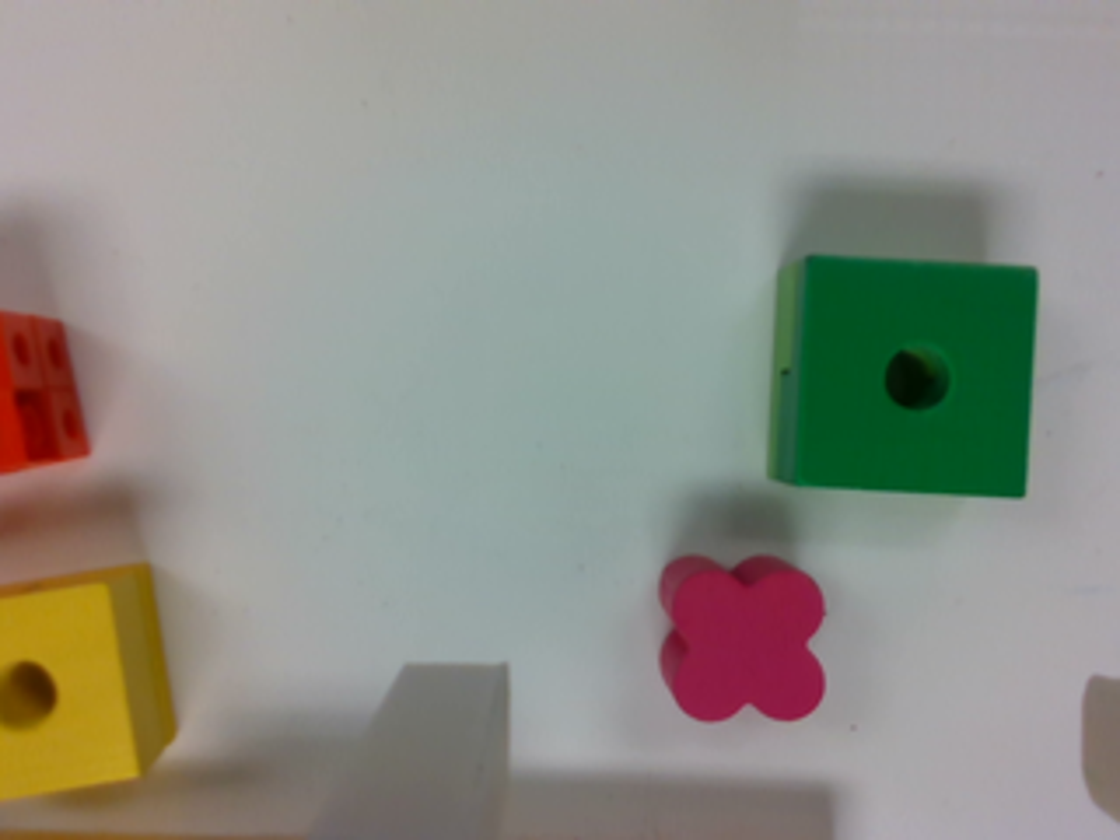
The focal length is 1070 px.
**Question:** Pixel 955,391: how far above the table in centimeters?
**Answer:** 2.9 centimetres

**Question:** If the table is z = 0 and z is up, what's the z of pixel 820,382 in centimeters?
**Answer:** 2.9 centimetres

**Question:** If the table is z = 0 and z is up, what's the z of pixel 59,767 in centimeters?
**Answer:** 2.9 centimetres

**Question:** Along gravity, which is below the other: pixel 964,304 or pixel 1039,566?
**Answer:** pixel 1039,566

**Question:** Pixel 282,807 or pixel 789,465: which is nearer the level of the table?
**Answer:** pixel 282,807

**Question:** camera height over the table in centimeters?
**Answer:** 30.0 centimetres

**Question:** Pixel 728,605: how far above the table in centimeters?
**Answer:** 2.6 centimetres

